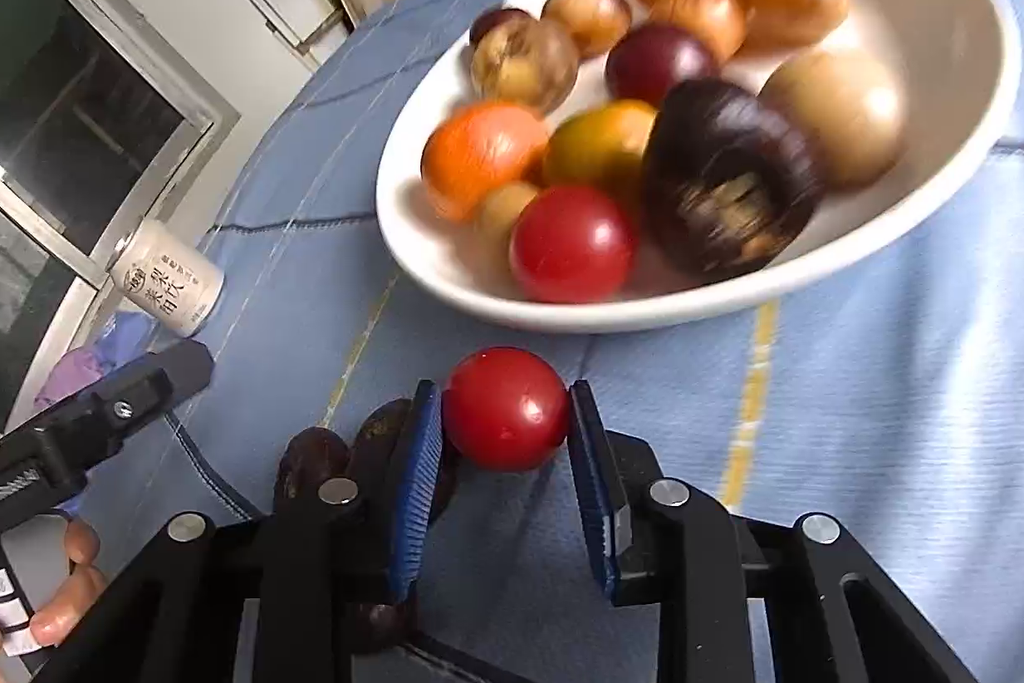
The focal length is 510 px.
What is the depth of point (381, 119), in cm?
36.5
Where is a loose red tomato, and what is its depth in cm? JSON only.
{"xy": [507, 409], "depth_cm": 11.3}
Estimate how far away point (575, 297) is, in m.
0.120
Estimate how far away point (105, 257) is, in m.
1.018
